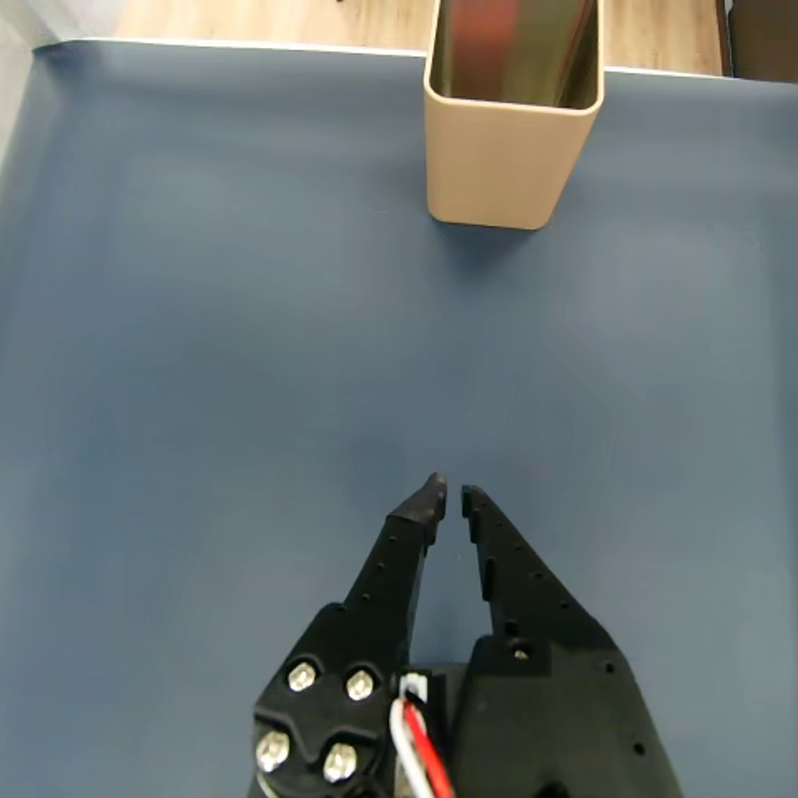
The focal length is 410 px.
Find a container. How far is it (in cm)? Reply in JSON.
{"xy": [509, 158], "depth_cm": 19.9}
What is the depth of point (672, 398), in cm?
22.8
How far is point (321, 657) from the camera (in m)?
0.078
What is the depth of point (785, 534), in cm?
20.8
